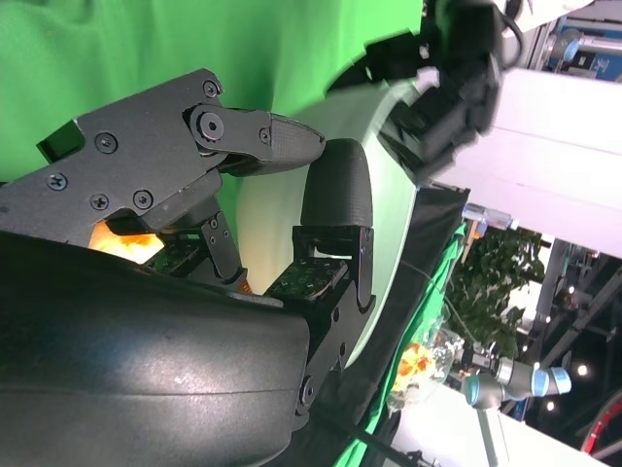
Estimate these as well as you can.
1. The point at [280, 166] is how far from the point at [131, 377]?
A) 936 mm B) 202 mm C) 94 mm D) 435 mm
C) 94 mm
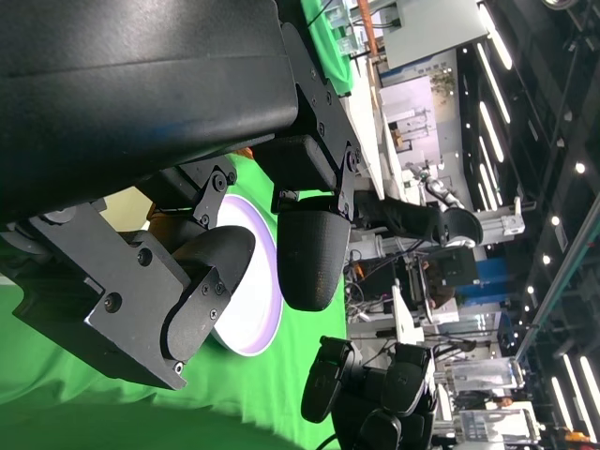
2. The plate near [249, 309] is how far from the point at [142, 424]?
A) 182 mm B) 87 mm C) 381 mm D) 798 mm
A) 182 mm
